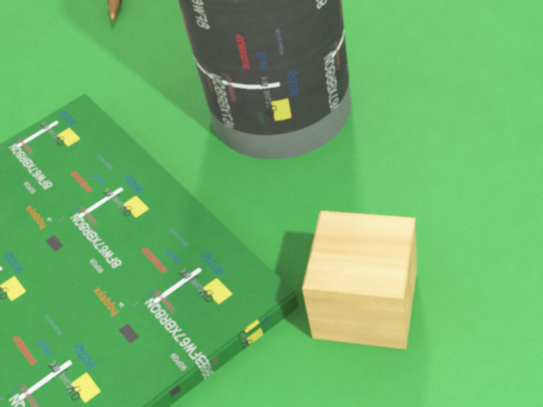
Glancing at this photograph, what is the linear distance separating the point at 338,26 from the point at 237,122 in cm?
5.7

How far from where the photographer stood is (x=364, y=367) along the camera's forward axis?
28.9 cm

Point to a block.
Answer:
[361,279]

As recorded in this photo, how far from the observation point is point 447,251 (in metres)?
0.315

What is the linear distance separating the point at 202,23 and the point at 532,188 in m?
0.143

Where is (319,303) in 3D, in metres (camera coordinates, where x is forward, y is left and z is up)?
(0.279, -0.016, -0.033)

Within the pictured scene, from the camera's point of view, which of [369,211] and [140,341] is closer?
[140,341]

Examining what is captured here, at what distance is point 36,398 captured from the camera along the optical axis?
289 mm

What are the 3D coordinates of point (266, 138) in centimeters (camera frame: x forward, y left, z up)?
(34.9, 0.2, 2.7)

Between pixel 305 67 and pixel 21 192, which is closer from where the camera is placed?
pixel 305 67

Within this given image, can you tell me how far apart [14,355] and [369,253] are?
0.133 meters

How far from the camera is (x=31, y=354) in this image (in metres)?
0.301

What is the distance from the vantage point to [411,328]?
0.296 m

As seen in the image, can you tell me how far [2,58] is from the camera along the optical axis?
1.420ft

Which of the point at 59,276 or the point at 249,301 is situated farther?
the point at 59,276

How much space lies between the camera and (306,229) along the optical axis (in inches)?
13.04

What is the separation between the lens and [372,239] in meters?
0.282

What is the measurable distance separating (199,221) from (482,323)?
0.114 metres
